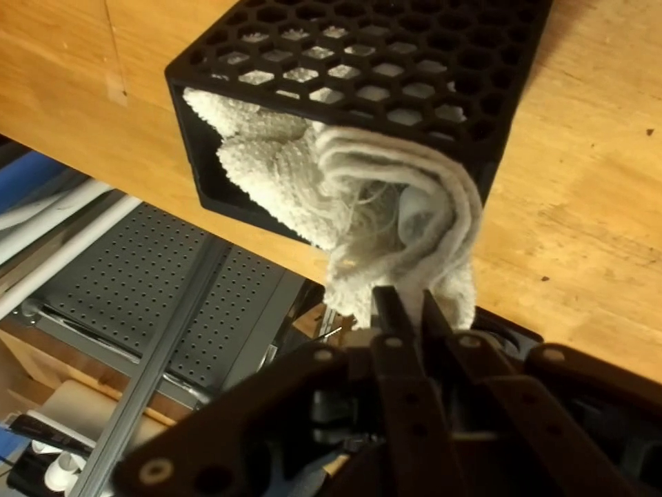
For the point at (49,327) versus the point at (372,369), closer to the camera is the point at (372,369).
In this image, the depth of the point at (115,261) is roughly 114.3 cm.
The real-world distance between the point at (34,70) and the point at (49,327) is approximately 72.0 cm.
The real-world distance between the point at (409,339) and the point at (372,369) is approximately 2.0 cm.
As for the point at (125,60) and the point at (121,199), the farther away is the point at (121,199).
The range from the camera to the point at (409,339) is 13.2 cm.
Measured from the camera, the point at (34,70) is 45.9 cm away.
A string stretched from the point at (115,261) to the point at (121,199) would measure 16.2 cm.
